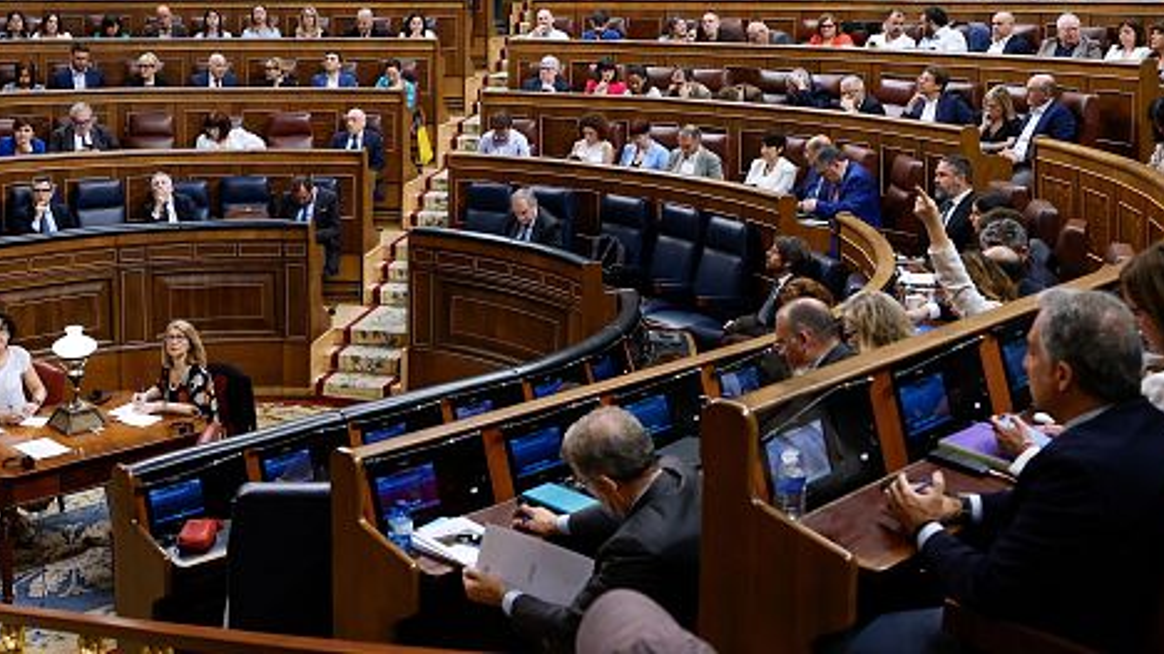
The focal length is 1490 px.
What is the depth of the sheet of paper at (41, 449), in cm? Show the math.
Edges: (12, 446), (71, 450)
True span ≈ 23.8 cm
Span in pixels = √((71 - 12)² + (450 - 446)²) = 59 px
Distance = focal length × true span / span in pixels = 1490 × 23.8 / 59 = 601.1 cm
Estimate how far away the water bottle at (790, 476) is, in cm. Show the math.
Edges: (792, 446), (792, 515)
True span ≈ 12.9 cm
Span in pixels = 515 - 446 = 69 px
Distance = focal length × true span / span in pixels = 1490 × 12.9 / 69 = 278.6 cm
